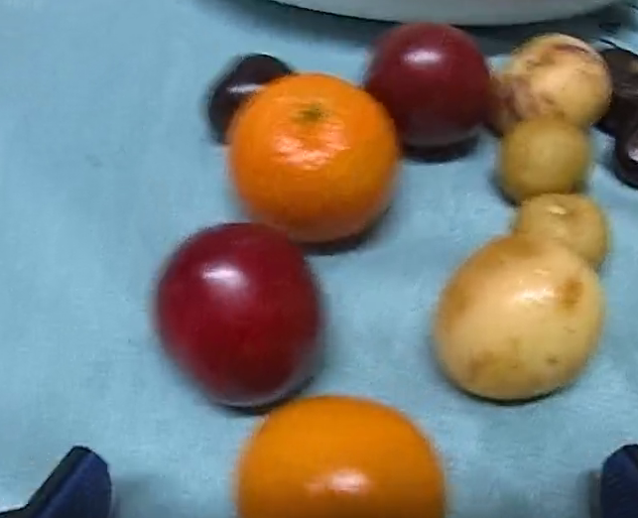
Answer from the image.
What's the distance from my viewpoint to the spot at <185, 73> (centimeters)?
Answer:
21.7 cm
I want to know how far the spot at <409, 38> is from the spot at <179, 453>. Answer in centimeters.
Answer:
12.7 cm
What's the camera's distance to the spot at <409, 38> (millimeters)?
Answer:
167 mm
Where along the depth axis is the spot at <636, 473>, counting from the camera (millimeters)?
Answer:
91 mm
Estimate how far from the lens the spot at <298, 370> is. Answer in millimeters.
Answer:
123 mm
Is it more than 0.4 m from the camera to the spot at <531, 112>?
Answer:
no
